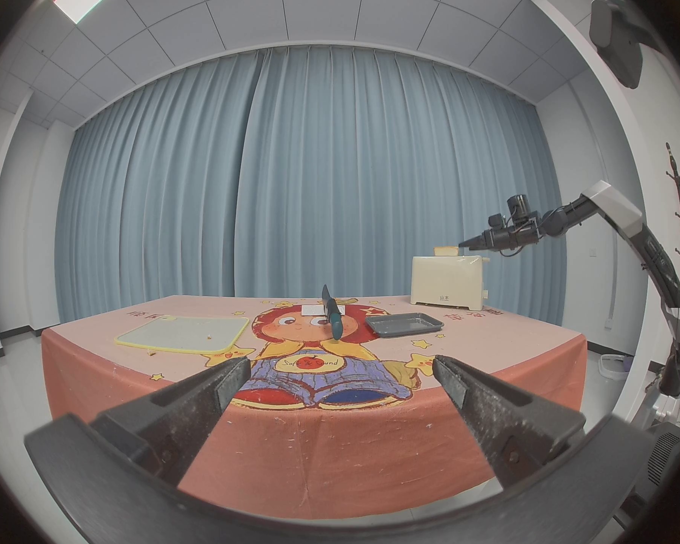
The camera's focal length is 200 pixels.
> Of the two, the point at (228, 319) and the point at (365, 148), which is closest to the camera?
the point at (228, 319)
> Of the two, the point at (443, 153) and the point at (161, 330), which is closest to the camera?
the point at (161, 330)
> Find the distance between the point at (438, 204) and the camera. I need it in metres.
1.29 metres
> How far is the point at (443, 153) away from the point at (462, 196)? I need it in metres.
0.37 metres
